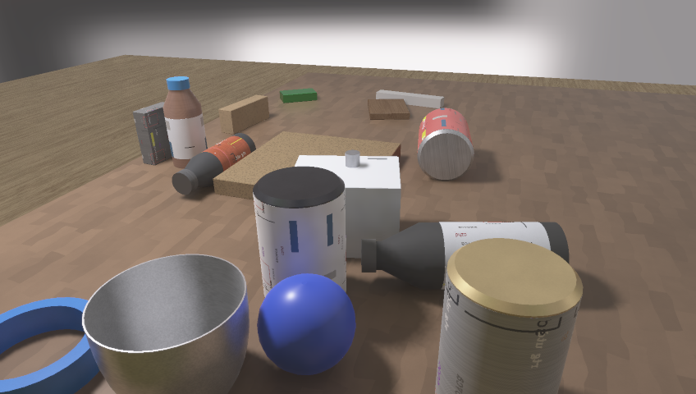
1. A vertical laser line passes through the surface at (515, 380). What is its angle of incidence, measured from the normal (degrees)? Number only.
90
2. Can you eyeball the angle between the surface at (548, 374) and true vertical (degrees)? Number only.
0
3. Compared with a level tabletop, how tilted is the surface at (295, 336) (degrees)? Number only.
63
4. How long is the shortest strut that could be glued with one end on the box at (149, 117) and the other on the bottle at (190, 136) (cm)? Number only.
1.5
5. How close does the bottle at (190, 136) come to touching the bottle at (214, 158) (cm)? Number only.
2.6
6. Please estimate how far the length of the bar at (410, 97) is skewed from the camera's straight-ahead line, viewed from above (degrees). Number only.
62
